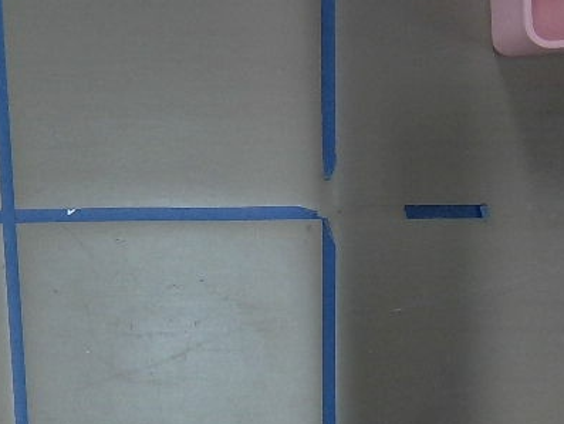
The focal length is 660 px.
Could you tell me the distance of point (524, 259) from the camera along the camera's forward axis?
486 millimetres

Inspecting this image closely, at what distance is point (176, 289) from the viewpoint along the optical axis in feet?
1.65

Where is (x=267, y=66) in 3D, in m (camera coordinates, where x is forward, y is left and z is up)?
(0.482, 0.010, 0.106)

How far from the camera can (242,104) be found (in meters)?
0.48

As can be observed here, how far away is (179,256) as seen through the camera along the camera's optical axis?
49.9 cm

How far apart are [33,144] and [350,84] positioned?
23.8cm

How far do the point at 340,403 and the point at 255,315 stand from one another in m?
0.10

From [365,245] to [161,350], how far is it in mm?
176

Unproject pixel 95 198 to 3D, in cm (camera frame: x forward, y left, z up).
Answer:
(49.8, 13.9, 1.0)

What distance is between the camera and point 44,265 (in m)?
0.50

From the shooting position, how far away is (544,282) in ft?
1.60

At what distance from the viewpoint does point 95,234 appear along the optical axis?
0.50 m

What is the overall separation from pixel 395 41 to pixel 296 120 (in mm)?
91

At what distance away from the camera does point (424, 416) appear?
0.50m

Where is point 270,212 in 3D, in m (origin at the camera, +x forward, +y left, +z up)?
(0.492, 0.008, -0.001)

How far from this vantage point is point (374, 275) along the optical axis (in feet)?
1.62

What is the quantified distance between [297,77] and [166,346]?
225mm

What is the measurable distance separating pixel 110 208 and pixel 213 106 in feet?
0.36
